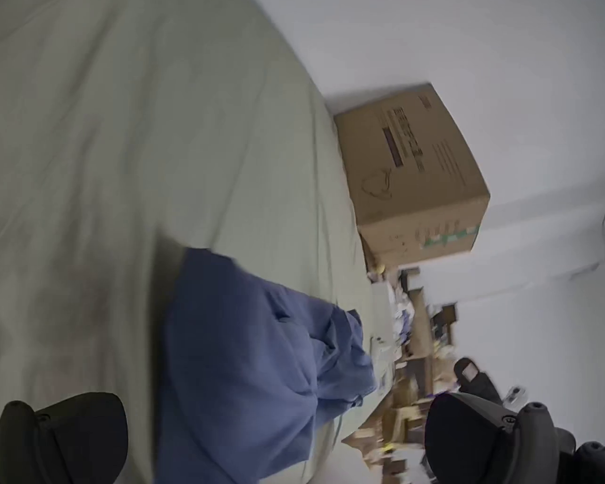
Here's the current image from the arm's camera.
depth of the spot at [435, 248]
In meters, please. approx. 1.125 meters
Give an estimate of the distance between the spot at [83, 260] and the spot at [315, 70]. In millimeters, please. approx. 1108 millimeters
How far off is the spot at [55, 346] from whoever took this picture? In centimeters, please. approx. 8.6 centimeters
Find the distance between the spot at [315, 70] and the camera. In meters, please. approx. 0.951 meters
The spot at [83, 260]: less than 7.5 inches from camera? yes
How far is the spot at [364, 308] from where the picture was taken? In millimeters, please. approx. 759 millimeters
